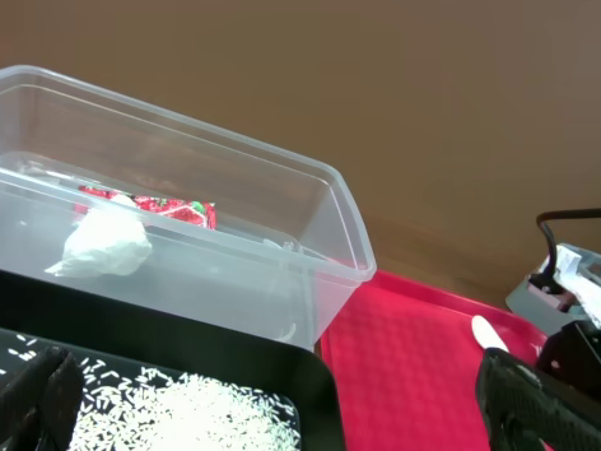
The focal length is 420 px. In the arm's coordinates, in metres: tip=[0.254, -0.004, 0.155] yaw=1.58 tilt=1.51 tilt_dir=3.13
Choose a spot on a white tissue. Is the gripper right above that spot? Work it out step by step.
White tissue: at (107, 247)
Going straight down, the gripper lands: below the picture
Gap right in the picture ≈ -0.078 m
Gap up in the picture ≈ 0.149 m
Picture right, in the arm's axes = (cos(yaw), sin(yaw)) = (cos(1.58), sin(1.58)) = (-0.009, 1.000)
Picture up, in the arm's axes = (-sin(yaw), cos(yaw)) = (-1.000, -0.009)
Move = gap right · picture right + gap up · picture up = -0.078 · (-0.009, 1.000) + 0.149 · (-1.000, -0.009) = (-0.148, -0.079) m
Goal = tip + move = (0.254, -0.004) + (-0.148, -0.079) = (0.106, -0.083) m
Length of the move = √((-0.148)² + (-0.079)²) = 0.168 m
Lined up (within 0.02 m)? 0.168 ≥ 0.02, so no
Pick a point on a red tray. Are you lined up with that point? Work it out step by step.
Red tray: at (401, 350)
Going straight down, the gripper lands: below the picture
Gap right in the picture ≈ 0.184 m
Gap up in the picture ≈ 0.209 m
Picture right, in the arm's axes = (cos(yaw), sin(yaw)) = (cos(1.58), sin(1.58)) = (-0.009, 1.000)
Picture up, in the arm's axes = (-sin(yaw), cos(yaw)) = (-1.000, -0.009)
Move = gap right · picture right + gap up · picture up = 0.184 · (-0.009, 1.000) + 0.209 · (-1.000, -0.009) = (-0.211, 0.182) m
Goal = tip + move = (0.254, -0.004) + (-0.211, 0.182) = (0.043, 0.178) m
Length of the move = √((-0.211)² + 0.182²) = 0.279 m
Lined up (within 0.02 m)? 0.279 ≥ 0.02, so no
